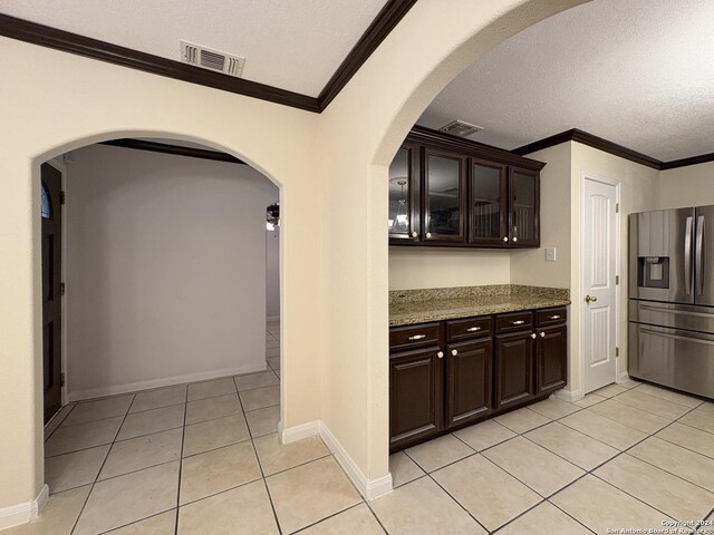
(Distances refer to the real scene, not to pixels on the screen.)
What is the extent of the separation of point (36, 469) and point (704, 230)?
5.34 metres

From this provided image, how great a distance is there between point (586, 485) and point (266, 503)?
186cm

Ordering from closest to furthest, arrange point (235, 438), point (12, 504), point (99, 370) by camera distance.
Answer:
point (12, 504), point (235, 438), point (99, 370)

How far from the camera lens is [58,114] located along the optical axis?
1.70 metres

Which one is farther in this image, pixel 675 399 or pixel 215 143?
pixel 675 399

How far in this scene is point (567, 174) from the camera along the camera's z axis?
2.97 metres

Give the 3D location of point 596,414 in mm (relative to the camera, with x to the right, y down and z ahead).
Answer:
(2082, 1277, 2727)

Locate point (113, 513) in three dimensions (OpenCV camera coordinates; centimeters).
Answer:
(-128, 129, 165)

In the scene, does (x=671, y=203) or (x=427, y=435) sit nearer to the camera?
(x=427, y=435)

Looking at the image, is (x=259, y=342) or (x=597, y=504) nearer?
(x=597, y=504)

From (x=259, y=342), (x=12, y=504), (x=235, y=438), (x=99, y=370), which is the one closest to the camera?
(x=12, y=504)

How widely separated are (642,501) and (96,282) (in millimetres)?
4415

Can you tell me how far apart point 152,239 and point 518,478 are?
12.2 ft

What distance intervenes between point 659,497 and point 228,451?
8.62 feet

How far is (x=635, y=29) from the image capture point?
1.66 meters

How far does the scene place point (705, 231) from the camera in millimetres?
2955

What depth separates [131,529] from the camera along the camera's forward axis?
60.8 inches

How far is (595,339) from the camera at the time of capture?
3.17 metres

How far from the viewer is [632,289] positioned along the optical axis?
137 inches

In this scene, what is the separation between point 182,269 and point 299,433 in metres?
2.16

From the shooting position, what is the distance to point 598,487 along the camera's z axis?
1.83m

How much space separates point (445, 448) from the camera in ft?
7.30

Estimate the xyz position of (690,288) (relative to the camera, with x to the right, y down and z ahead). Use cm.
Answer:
(324, 20, 305)
